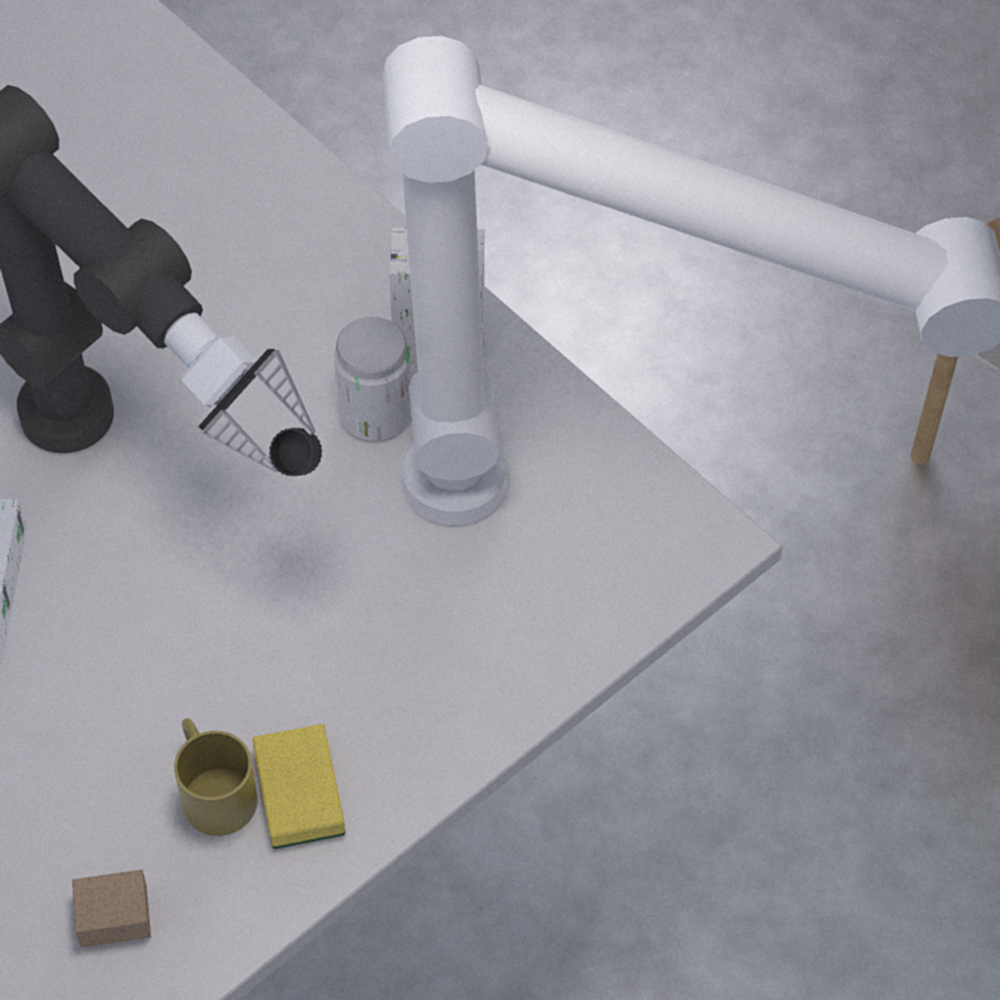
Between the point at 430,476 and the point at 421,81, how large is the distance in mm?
586

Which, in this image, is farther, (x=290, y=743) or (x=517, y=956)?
(x=517, y=956)

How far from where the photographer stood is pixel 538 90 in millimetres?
3806

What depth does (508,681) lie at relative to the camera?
2479mm

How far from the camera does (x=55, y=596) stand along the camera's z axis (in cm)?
253.0

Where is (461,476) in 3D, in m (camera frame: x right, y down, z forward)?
(-0.040, -0.024, 2.520)

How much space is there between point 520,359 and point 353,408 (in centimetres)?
21.9

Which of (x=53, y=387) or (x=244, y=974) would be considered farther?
(x=53, y=387)

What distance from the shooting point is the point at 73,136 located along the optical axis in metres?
2.88

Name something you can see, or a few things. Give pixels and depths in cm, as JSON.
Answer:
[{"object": "cap", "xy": [295, 452], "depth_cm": 231.6}, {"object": "jar", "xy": [373, 378], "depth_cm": 254.7}]

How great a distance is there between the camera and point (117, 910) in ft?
7.53

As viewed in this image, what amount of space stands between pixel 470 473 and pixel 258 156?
576 millimetres

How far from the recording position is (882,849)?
309.0 cm

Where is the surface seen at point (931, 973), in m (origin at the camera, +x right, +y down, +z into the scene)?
(0.534, 0.586, 2.998)

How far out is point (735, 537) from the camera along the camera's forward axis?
2.58 meters

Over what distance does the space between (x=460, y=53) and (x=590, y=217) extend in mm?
1562

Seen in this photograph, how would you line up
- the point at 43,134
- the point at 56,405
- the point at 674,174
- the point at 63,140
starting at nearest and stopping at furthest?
1. the point at 674,174
2. the point at 43,134
3. the point at 56,405
4. the point at 63,140

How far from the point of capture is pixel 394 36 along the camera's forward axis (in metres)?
3.87
